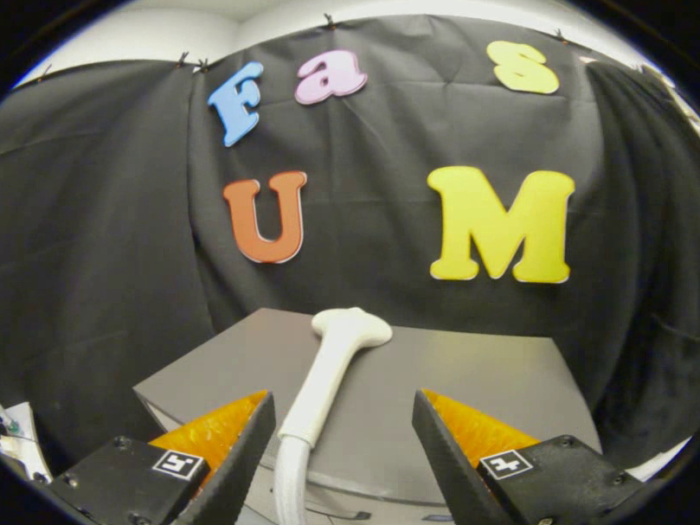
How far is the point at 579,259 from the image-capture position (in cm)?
53.8

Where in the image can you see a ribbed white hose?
[291, 497]

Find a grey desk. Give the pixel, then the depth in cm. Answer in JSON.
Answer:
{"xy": [480, 377], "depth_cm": 27.3}

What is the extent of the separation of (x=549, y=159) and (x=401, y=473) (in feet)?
2.544

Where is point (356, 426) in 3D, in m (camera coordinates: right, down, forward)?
(0.006, 0.177, 0.220)

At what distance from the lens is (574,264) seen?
1.786ft

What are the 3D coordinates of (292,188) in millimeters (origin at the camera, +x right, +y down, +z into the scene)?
(-159, -242, 749)

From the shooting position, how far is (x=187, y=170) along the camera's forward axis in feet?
2.634

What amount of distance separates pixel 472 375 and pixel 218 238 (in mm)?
822

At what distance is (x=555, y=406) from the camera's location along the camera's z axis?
0.640 ft

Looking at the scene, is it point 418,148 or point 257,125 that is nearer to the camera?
point 418,148

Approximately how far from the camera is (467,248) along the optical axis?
2.101 ft

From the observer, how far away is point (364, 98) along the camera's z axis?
0.632 metres

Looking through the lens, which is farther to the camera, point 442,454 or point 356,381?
point 356,381

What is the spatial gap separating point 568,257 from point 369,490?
2.350 ft

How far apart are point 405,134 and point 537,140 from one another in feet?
1.157

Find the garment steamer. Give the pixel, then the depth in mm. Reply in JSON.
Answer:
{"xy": [329, 377], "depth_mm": 251}

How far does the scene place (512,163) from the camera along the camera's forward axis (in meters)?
0.560

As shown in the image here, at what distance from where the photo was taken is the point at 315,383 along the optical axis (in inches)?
9.48

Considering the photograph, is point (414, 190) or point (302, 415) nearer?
point (302, 415)
